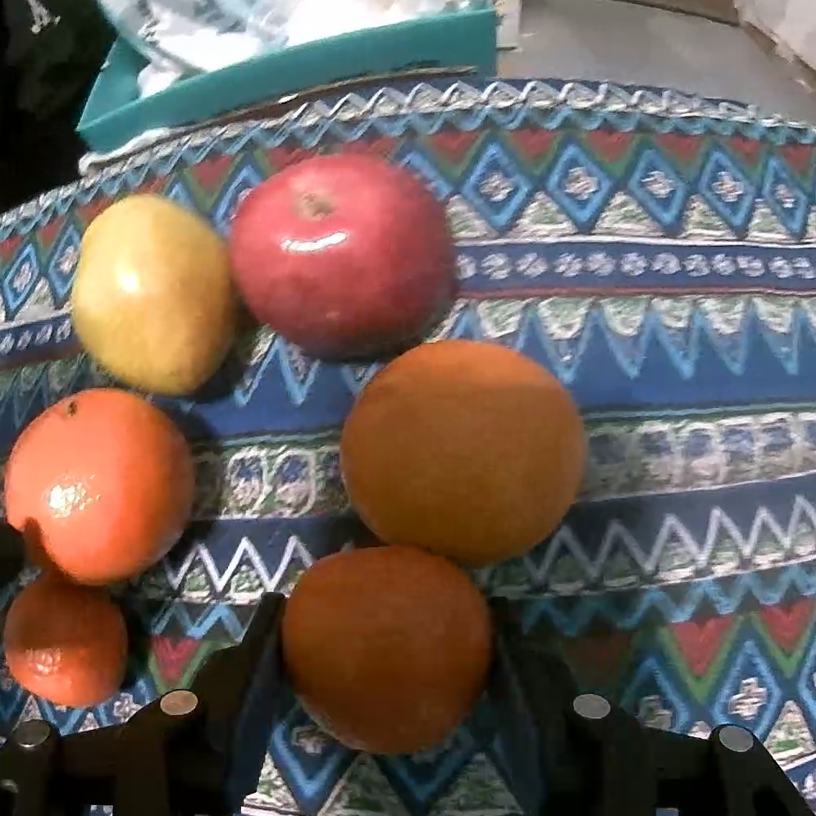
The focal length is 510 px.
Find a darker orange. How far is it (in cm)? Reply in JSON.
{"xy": [387, 649], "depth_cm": 8.8}
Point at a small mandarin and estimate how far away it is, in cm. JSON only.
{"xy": [65, 640], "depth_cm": 12.9}
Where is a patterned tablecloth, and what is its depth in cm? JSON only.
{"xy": [733, 346], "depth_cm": 15.4}
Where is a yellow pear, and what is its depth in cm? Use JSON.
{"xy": [152, 293], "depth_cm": 14.1}
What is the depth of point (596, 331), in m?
0.168
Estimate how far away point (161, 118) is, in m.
0.298
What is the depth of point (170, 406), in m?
0.188
